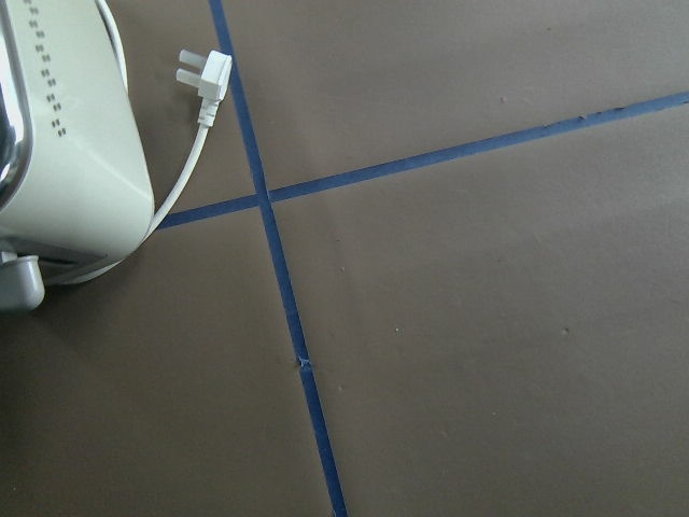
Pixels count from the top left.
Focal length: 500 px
farther from lens, the surface at <403, 61> or the surface at <22, 175> = surface at <403, 61>
